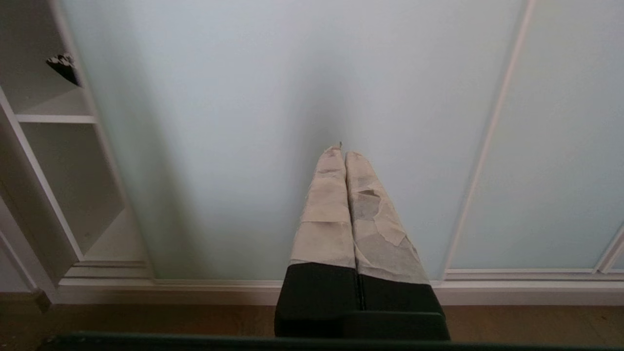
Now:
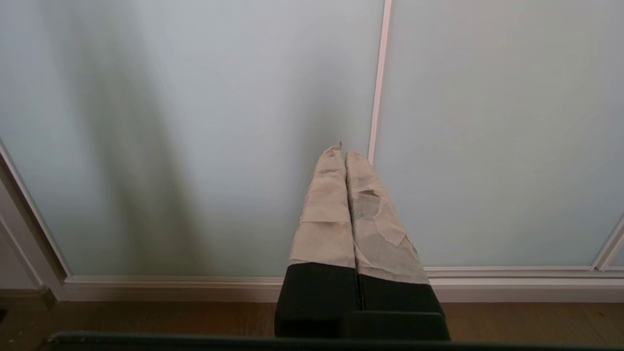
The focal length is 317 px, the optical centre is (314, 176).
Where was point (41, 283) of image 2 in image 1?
[35, 286]
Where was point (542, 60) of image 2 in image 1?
[547, 59]
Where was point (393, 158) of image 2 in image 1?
[394, 159]
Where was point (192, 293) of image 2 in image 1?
[189, 296]
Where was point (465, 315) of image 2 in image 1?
[466, 318]
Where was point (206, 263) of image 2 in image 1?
[204, 266]
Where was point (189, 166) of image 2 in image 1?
[187, 167]
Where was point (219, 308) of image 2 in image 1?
[217, 311]
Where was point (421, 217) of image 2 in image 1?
[423, 219]
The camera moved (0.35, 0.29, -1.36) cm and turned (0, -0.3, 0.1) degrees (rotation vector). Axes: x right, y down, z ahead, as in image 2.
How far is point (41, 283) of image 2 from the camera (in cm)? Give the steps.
Same point in image 1: (35, 286)
Lens distortion: small
Corrected for the turn = (35, 286) rotated by (0, 0.3, -0.1) degrees = (38, 286)
Shift in x = 38 - 41 = -3 px, too small to triangulate
Estimated depth ≈ 85.9 cm
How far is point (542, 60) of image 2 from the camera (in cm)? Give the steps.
Same point in image 1: (547, 59)
Lens distortion: small
Corrected for the turn = (547, 59) rotated by (0, 0.3, -0.1) degrees = (549, 58)
Shift in x = 549 - 542 = 7 px, too small to triangulate
Estimated depth ≈ 57.0 cm
